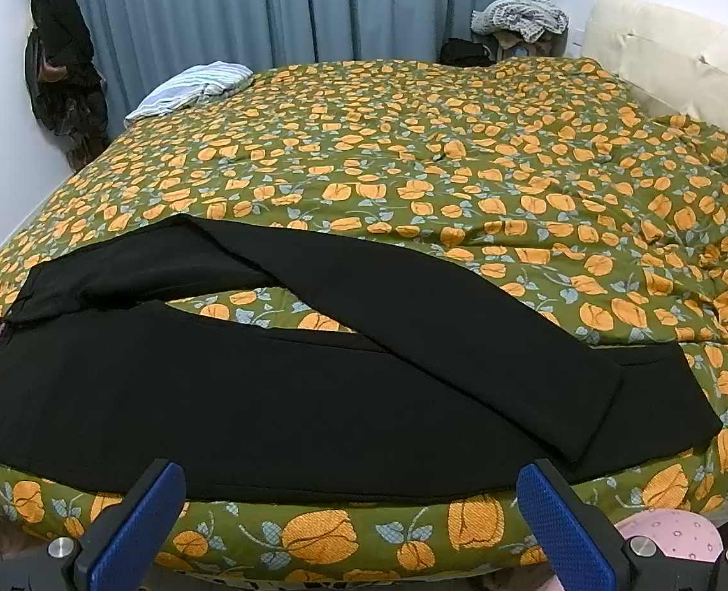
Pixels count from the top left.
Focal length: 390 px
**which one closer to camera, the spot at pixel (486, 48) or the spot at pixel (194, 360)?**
The spot at pixel (194, 360)

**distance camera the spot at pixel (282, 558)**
0.25 m

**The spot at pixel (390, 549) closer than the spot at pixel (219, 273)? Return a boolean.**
True

